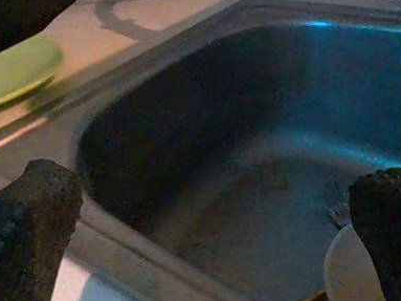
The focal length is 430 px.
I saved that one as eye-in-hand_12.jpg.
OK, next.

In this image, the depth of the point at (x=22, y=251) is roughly 2.8 in.
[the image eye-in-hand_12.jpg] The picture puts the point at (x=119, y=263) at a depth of 8.1 in.
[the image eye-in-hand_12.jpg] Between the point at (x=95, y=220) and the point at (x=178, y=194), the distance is 9.0 in.
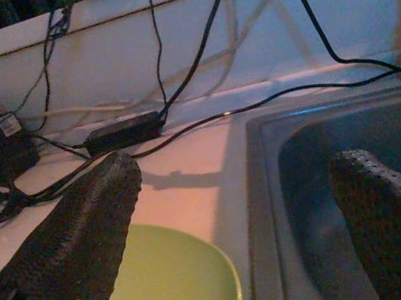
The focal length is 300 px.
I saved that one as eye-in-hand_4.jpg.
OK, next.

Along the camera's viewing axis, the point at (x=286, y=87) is 19.2 in out.
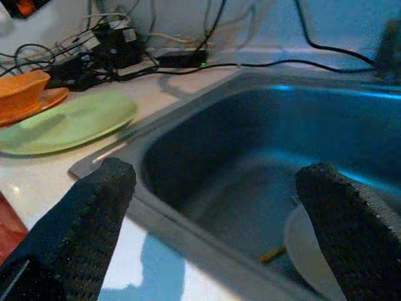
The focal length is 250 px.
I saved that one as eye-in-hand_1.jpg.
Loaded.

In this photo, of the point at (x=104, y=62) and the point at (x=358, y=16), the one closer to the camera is the point at (x=358, y=16).
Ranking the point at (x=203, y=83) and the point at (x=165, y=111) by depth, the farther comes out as the point at (x=203, y=83).
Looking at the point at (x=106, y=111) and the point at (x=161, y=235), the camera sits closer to the point at (x=161, y=235).
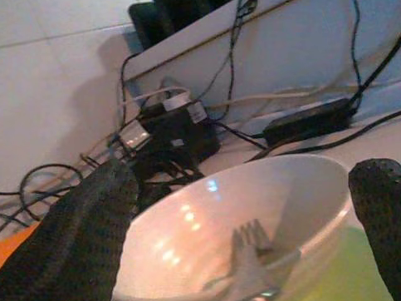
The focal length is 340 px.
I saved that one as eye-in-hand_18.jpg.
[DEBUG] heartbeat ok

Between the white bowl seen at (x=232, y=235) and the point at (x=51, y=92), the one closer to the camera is the white bowl seen at (x=232, y=235).
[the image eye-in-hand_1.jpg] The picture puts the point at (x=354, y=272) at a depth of 2.8 in.
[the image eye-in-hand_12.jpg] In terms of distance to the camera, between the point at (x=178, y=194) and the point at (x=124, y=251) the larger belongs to the point at (x=178, y=194).
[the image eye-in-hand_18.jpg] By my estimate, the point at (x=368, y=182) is 3.5 in from the camera.
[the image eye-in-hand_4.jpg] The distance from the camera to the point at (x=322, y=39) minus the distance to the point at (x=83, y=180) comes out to 12.3 in.
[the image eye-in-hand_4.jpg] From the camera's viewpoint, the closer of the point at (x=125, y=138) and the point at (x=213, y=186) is the point at (x=213, y=186).
